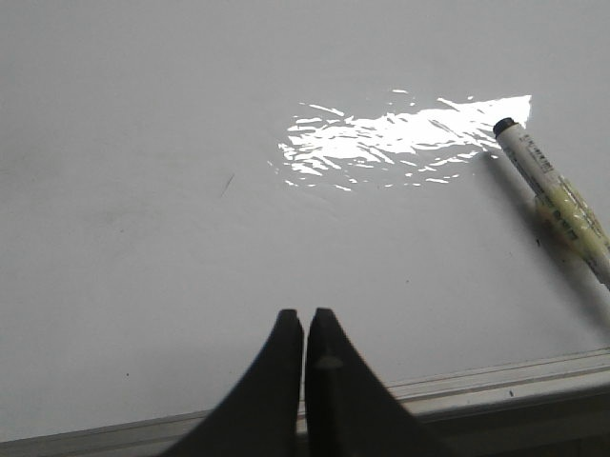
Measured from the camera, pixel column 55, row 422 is 0.235 m away.
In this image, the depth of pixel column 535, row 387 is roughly 0.248 m.
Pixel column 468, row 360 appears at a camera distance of 0.255 m.
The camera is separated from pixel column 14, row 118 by 0.297 m.
